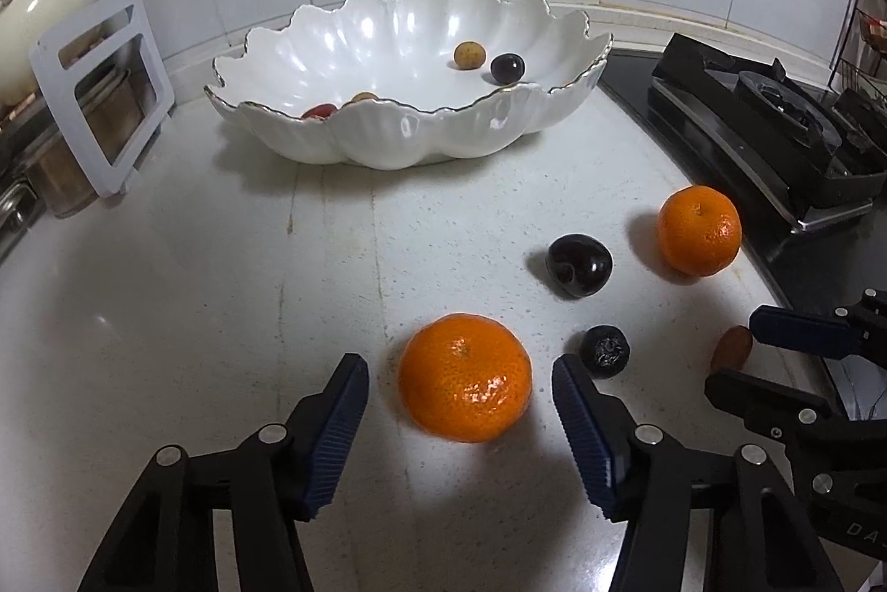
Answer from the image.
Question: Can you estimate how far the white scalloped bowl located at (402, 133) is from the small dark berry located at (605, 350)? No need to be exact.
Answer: 0.12 m

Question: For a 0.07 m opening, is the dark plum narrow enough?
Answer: yes

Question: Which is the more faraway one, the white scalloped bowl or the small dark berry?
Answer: the white scalloped bowl

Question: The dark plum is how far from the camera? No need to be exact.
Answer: 0.15 m

